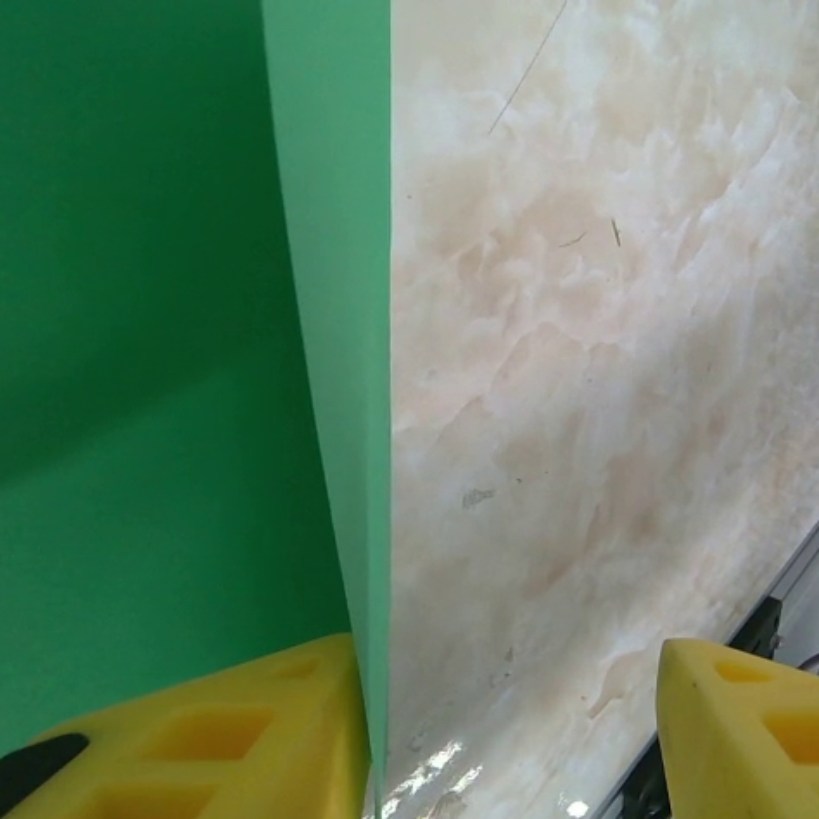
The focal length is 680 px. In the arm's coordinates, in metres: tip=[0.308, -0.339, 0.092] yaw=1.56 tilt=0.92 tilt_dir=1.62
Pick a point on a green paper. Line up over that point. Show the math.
Green paper: at (154, 548)
Spot straight below the gripper: (238, 508)
Gap right in the picture: about -0.017 m
Gap up in the picture: about -0.001 m
Picture right, in the arm's axes = (cos(yaw), sin(yaw)) = (cos(1.56), sin(1.56)) = (0.011, 1.000)
Picture up, in the arm's axes = (-sin(yaw), cos(yaw)) = (-1.000, 0.011)
Move = gap right * picture right + gap up * picture up = -0.017 * (0.011, 1.000) + (-0.001) * (-1.000, 0.011) = (0.001, -0.017) m
New position = tip + move = (0.308, -0.339) + (0.001, -0.017) = (0.309, -0.356) m
Length of the move = sqrt(0.001^2 + (-0.017)^2) = 0.017 m
Lined up already (within 0.02 m)? 0.017 < 0.02, so yes
